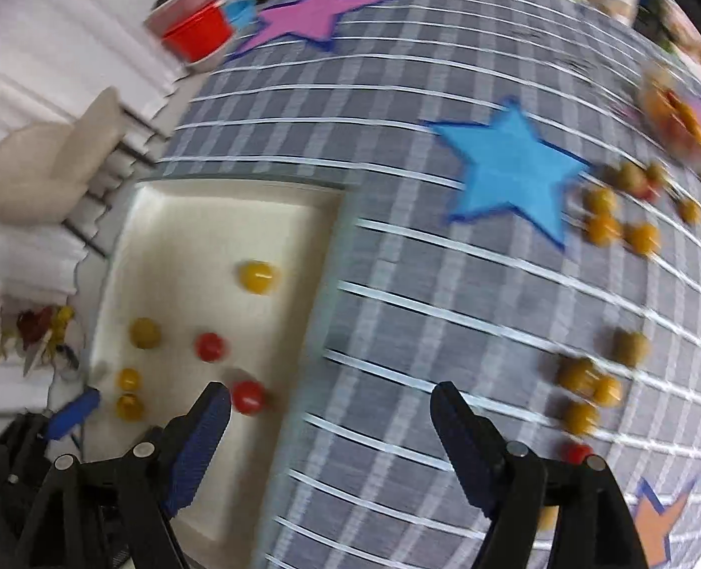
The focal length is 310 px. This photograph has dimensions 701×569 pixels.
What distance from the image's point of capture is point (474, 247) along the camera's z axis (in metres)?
0.18

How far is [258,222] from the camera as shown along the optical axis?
0.21 metres

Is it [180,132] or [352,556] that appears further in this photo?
[180,132]

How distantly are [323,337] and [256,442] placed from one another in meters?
0.09

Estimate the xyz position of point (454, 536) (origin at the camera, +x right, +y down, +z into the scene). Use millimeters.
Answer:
(71, 158, 138)

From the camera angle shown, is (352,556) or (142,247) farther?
(142,247)

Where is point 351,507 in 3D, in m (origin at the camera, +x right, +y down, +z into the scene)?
(0.003, 0.141, 0.158)

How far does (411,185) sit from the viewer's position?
0.20 metres

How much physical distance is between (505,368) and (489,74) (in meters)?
0.24

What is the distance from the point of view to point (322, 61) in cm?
24.4

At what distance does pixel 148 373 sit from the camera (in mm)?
209

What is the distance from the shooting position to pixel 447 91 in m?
0.20

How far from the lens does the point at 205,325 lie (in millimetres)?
205

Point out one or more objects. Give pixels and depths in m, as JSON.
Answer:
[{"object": "cloth", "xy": [437, 315], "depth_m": 0.174}]

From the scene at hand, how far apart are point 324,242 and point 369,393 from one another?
0.324 feet

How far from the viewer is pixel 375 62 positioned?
0.23 m

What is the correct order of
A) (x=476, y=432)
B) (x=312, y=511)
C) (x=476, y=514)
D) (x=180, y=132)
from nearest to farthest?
(x=476, y=432) < (x=476, y=514) < (x=312, y=511) < (x=180, y=132)

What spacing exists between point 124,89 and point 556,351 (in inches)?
67.78
